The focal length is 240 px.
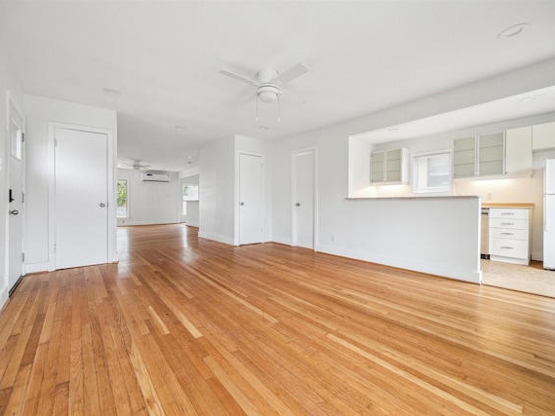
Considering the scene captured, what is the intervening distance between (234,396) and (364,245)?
139 inches

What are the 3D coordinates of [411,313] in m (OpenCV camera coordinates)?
(1.24, 0.98, 2.22)

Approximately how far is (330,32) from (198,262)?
11.9ft

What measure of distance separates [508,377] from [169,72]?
3.96 m

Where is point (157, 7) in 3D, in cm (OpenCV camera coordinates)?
(-94, -158, 185)

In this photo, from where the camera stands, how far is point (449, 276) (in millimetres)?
3273

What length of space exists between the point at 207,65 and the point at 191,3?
0.83 meters

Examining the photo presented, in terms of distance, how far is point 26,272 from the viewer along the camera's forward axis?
3.29 m

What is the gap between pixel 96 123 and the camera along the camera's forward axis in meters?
3.83

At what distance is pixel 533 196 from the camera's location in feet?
13.3

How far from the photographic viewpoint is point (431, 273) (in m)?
3.43

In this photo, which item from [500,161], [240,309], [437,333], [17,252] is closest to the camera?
[437,333]

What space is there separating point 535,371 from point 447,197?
2340mm

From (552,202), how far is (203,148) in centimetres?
707

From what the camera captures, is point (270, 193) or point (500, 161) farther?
point (270, 193)

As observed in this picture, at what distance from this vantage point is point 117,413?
1.13 metres

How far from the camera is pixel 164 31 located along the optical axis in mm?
2122

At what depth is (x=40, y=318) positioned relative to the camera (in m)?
2.08

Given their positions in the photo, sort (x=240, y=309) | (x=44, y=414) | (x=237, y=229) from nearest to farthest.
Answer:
(x=44, y=414), (x=240, y=309), (x=237, y=229)

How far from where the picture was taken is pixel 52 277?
3219mm

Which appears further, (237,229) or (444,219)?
(237,229)

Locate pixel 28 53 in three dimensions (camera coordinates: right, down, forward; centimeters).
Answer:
(-258, -161, 243)

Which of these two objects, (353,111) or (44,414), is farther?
(353,111)
